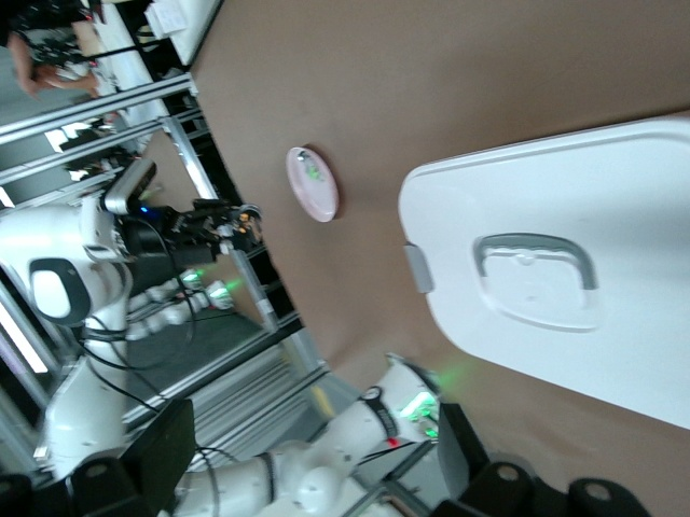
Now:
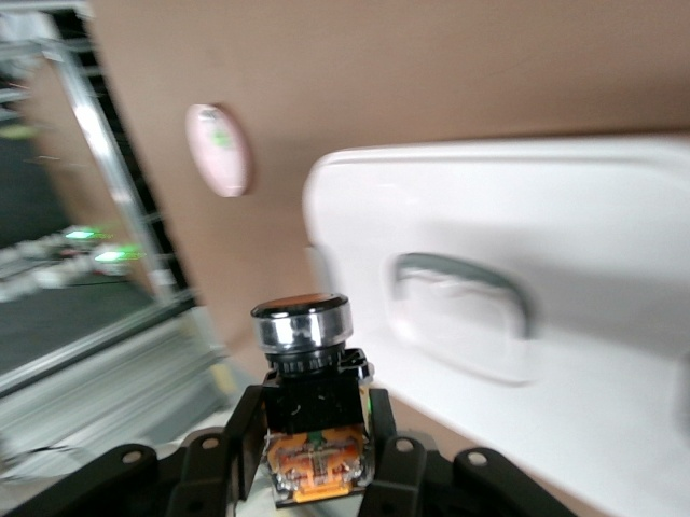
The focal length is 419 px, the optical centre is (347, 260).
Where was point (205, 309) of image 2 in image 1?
[305, 330]
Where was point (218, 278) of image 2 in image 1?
[320, 296]
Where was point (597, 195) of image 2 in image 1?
[620, 166]
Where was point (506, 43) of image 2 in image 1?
[547, 57]
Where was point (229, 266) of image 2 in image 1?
[329, 284]
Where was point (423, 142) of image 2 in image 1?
[489, 148]
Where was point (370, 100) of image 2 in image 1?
[439, 121]
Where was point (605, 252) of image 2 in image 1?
[635, 207]
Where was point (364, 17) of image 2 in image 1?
[426, 56]
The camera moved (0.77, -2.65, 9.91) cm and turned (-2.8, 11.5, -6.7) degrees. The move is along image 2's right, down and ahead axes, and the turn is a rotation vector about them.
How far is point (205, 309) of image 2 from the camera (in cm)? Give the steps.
Match in image 1: (305, 330)
Lens distortion: small
With the camera's turn undone = (305, 330) rotated by (2.8, -11.5, 6.7) degrees = (211, 301)
Disparity in y = 301 - 309 = -8 px, too small to triangulate
Depth by eye ≈ 144.5 cm
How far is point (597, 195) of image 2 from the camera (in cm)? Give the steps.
Match in image 1: (620, 166)
Lens distortion: small
With the camera's turn undone = (620, 166) rotated by (2.8, -11.5, 6.7) degrees = (524, 180)
Disparity in x = 524 - 597 = -73 px
Pixels from centre = 524 - 347 = 177 px
Depth = (focal length × move right - pixels from centre × move ahead) / disparity = (419 × 0.77 - 177 × 9.91) / (-73) = (322.63 - 1754.07) / (-73) = -1431.44 / (-73) = 19.6 cm
